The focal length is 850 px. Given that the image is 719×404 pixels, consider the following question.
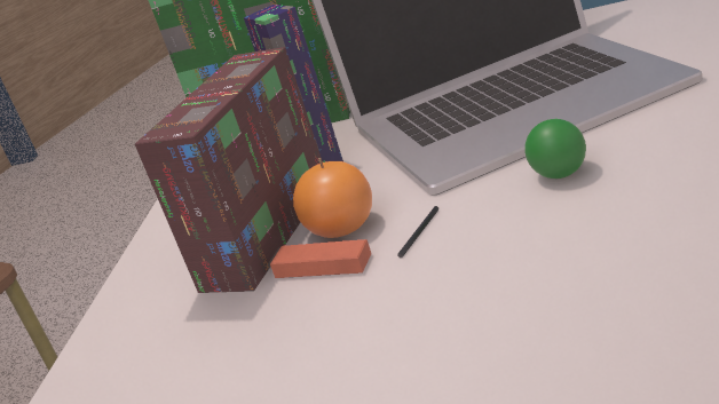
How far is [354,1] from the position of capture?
1.002 m

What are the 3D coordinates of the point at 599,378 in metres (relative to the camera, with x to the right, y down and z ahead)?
(0.159, 0.117, 0.572)

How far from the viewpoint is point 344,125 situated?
1.076 metres

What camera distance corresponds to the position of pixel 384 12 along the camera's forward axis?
1.014 m

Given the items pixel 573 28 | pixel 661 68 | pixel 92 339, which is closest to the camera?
pixel 92 339

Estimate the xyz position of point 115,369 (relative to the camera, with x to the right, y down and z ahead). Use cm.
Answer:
(-21.0, 14.3, 73.7)

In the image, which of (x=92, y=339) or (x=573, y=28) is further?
(x=573, y=28)

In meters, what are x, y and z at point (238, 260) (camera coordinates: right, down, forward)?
(-0.109, 0.052, 0.770)

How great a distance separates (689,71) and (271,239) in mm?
482

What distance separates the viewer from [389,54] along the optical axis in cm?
102.6

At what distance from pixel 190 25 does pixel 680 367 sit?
0.714 meters

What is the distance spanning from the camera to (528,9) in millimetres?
1064

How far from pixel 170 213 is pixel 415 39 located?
1.352ft

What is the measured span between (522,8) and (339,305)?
519 millimetres

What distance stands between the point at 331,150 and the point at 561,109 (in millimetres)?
255

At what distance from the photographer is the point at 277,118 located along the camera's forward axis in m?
0.847

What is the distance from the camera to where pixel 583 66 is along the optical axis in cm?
100.1

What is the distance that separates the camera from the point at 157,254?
0.903 meters

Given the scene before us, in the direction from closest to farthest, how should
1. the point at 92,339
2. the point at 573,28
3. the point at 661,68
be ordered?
the point at 92,339, the point at 661,68, the point at 573,28

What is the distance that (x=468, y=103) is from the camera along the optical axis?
99.5 cm

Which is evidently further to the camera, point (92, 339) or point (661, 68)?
point (661, 68)

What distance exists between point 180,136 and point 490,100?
1.343ft
